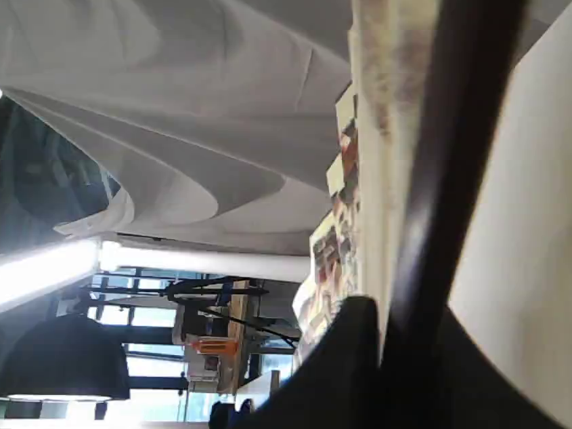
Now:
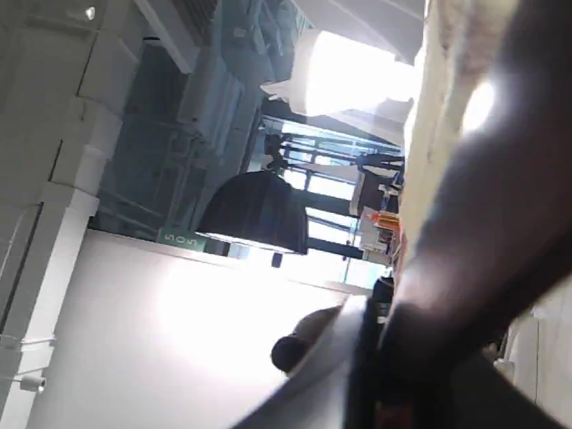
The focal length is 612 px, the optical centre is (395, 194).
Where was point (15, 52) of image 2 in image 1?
out of view
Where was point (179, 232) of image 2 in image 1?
out of view
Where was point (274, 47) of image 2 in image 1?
[78, 177]
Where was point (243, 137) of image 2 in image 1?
hidden
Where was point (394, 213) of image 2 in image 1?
[221, 336]
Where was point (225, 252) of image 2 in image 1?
[36, 413]
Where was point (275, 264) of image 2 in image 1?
[99, 416]
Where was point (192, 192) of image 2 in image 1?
out of view
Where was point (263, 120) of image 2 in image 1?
hidden
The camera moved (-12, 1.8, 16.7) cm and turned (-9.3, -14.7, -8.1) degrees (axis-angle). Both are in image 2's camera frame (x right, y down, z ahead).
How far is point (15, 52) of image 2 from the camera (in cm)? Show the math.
In image 1: out of view, so can't triangulate
Depth ≈ 382.5 cm
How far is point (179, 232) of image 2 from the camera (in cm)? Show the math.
In image 1: out of view, so can't triangulate
Depth ≈ 468.1 cm
